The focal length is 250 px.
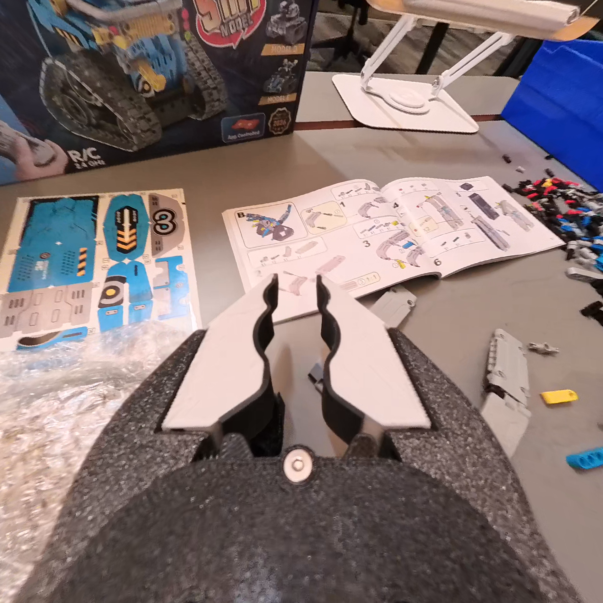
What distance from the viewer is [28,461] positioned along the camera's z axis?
0.10 m

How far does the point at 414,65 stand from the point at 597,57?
272.6 centimetres

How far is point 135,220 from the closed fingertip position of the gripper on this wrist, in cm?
17.2

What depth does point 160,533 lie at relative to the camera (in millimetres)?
43

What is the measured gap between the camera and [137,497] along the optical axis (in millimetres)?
47

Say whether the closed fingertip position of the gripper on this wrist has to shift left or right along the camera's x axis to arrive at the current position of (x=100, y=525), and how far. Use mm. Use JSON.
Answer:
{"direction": "left", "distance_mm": 37}

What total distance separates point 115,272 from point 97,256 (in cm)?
2.3

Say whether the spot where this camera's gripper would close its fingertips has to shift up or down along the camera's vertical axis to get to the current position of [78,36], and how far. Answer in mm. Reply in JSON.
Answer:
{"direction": "up", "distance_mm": 167}

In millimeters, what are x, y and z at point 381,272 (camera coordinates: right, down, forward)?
(68, -25, 215)

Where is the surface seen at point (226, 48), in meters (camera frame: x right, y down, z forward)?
(-0.065, -0.221, 0.221)

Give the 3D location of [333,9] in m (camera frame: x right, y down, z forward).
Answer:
(0.350, -3.241, 2.806)

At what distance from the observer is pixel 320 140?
0.33 meters

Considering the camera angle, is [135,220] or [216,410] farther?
[135,220]

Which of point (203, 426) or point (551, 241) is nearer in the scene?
point (203, 426)

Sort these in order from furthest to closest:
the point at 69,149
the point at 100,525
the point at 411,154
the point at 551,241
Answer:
1. the point at 411,154
2. the point at 551,241
3. the point at 69,149
4. the point at 100,525

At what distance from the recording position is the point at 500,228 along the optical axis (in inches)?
11.36

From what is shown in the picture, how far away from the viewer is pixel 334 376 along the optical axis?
7.6 cm

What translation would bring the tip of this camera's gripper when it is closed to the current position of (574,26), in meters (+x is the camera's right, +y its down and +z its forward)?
(0.332, -0.320, 0.155)

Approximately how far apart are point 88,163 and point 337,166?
258 mm

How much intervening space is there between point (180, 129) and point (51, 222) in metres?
0.14

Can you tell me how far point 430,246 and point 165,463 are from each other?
0.885 ft

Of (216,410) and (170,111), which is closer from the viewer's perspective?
(216,410)

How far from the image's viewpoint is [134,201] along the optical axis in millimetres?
234

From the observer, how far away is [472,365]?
0.20 m

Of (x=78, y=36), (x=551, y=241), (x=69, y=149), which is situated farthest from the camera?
(x=551, y=241)

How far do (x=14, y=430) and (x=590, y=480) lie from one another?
324 mm

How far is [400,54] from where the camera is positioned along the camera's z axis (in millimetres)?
2503
